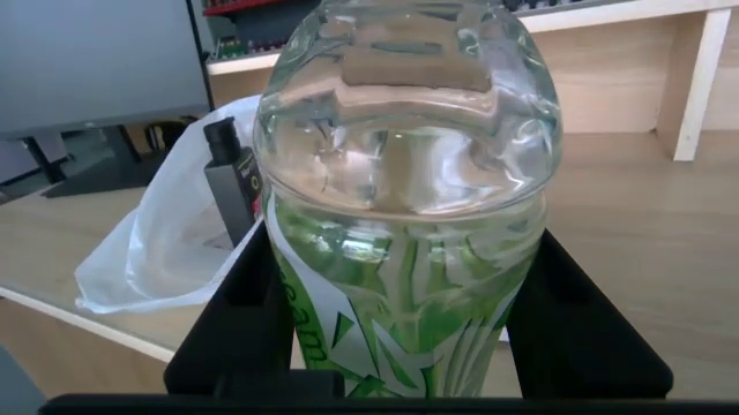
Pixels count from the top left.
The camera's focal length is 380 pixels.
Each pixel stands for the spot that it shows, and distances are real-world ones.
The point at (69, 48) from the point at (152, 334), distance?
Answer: About 0.715 m.
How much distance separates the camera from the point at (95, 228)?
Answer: The point at (95, 228) sits about 0.617 m away.
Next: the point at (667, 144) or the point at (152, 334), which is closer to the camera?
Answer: The point at (152, 334), by the look of it.
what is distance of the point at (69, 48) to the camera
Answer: Close to 0.750 m.
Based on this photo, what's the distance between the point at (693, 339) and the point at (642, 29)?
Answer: About 0.422 m.
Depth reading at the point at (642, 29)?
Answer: About 0.488 m.
